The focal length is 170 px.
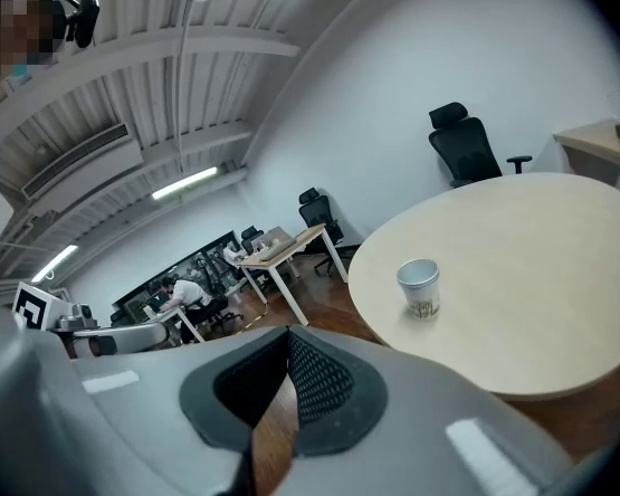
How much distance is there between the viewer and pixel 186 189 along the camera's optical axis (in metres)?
2.673

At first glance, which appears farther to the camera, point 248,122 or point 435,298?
point 248,122

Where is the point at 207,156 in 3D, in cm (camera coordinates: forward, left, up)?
(266.3, 193.8, 176.7)

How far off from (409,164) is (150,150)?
10.070 feet

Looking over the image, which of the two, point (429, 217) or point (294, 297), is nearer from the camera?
point (429, 217)

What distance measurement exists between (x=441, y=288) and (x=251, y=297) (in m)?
2.789

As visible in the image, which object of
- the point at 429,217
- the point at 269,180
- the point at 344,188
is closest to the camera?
the point at 429,217

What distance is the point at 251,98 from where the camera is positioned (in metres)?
1.916

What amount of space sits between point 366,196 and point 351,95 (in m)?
1.100

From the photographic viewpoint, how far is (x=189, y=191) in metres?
2.659

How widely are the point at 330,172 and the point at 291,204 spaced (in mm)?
1075

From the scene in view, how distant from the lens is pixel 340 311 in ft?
4.753

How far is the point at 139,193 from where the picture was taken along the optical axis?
217.1 cm

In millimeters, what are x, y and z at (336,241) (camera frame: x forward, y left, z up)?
(2157, -344, 78)

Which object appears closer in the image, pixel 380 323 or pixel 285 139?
pixel 380 323

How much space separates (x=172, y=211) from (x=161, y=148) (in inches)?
66.84

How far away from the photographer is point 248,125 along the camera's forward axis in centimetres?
229.3

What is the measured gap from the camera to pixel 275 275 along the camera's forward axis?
1.350 meters

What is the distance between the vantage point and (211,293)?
6.508 feet

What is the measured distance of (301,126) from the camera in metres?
1.926

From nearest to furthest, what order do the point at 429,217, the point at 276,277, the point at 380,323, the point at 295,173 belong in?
the point at 380,323 < the point at 429,217 < the point at 276,277 < the point at 295,173

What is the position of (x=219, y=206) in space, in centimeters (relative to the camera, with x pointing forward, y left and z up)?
(342.5, 202.4, 95.4)

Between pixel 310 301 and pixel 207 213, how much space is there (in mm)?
2997
